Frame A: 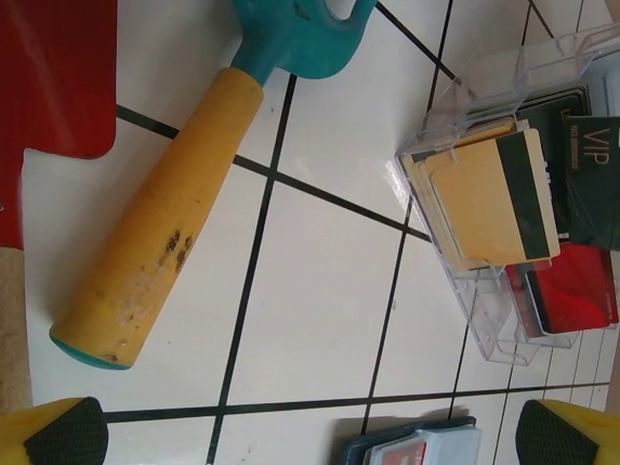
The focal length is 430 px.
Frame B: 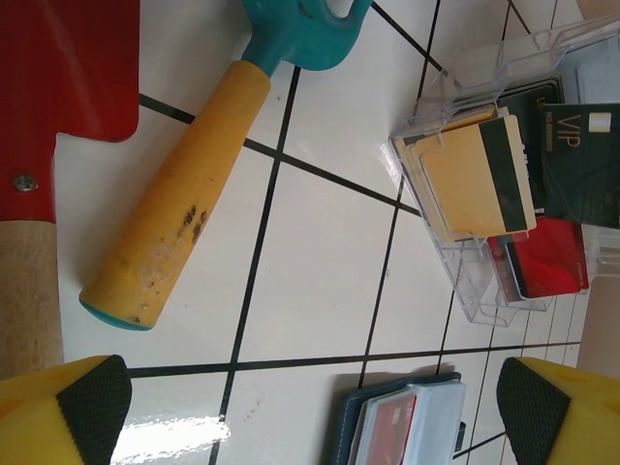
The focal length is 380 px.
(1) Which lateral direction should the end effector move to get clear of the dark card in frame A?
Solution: left
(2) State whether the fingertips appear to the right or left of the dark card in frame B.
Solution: left
